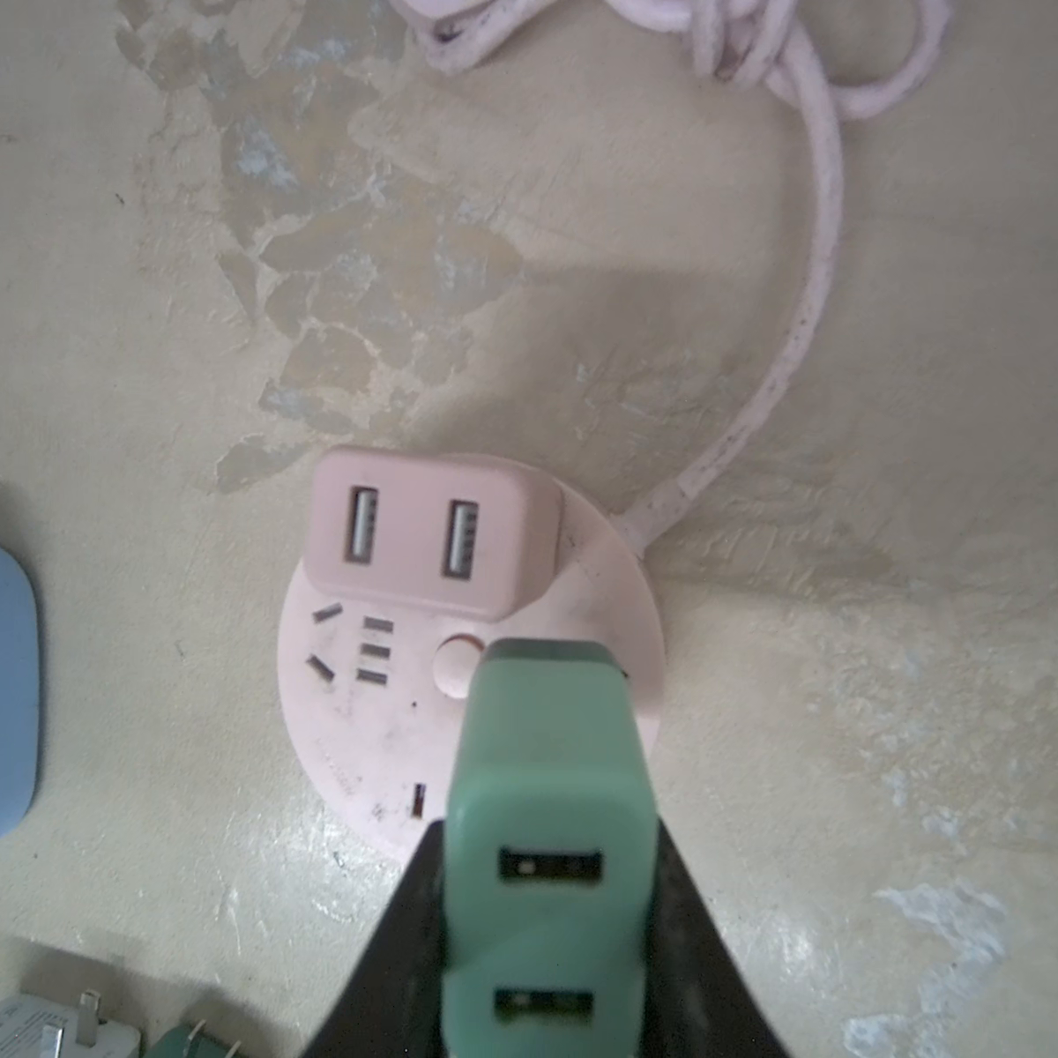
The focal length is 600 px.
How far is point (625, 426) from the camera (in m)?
0.169
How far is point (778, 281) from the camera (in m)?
0.162
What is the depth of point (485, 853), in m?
0.070
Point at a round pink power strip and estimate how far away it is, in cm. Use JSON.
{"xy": [376, 666], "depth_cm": 15.2}
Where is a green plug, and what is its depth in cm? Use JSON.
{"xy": [553, 802], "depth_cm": 6.9}
